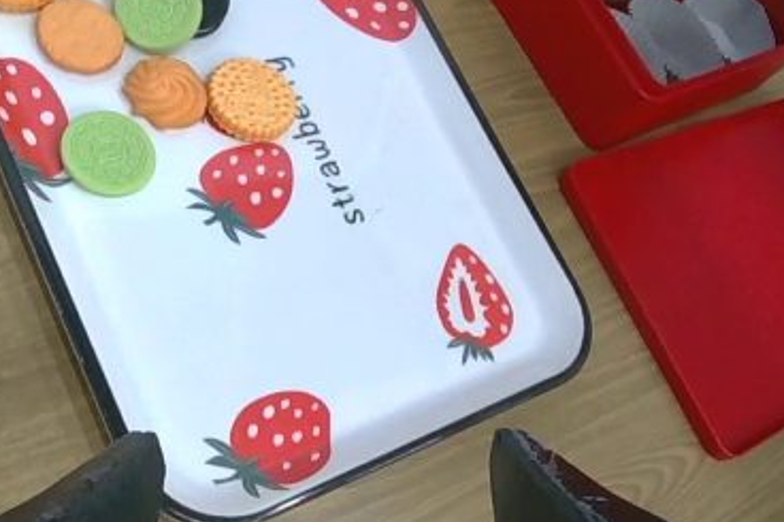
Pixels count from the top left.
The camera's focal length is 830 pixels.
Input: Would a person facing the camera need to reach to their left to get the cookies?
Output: no
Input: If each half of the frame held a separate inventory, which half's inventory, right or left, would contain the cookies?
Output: left
